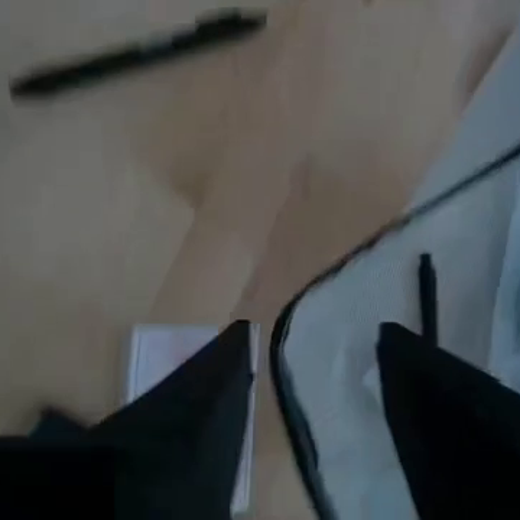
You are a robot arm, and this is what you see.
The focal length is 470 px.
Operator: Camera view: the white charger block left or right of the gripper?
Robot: left
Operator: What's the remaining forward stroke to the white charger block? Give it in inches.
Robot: 4.2
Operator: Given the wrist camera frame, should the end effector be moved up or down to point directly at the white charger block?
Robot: down
